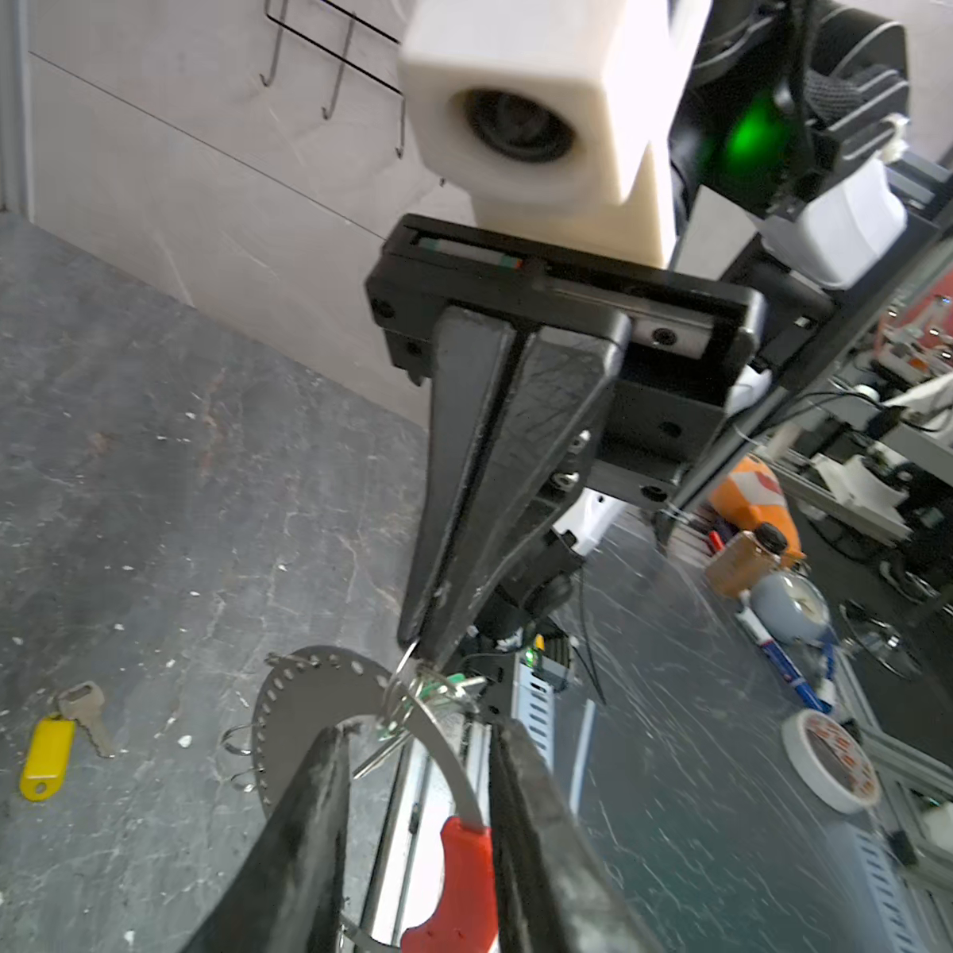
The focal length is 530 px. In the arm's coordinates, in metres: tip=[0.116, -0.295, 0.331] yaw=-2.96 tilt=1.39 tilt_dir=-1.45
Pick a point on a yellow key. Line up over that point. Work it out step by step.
Yellow key: at (43, 776)
Where the gripper would land: below the picture
Gap right in the picture ≈ -0.129 m
Gap up in the picture ≈ 0.104 m
Picture right, in the arm's axes = (cos(yaw), sin(yaw)) = (cos(-2.96), sin(-2.96)) = (-0.984, -0.181)
Picture up, in the arm's axes = (-sin(yaw), cos(yaw)) = (0.181, -0.984)
Move = gap right × picture right + gap up × picture up = -0.129 × (-0.984, -0.181) + 0.104 × (0.181, -0.984) = (0.146, -0.079) m
New position = tip + move = (0.116, -0.295) + (0.146, -0.079) = (0.262, -0.374) m
Distance to move = √(0.146² + (-0.079)²) = 0.166 m
Lined up before the move (within 0.02 m)? 0.166 ≥ 0.02, so no
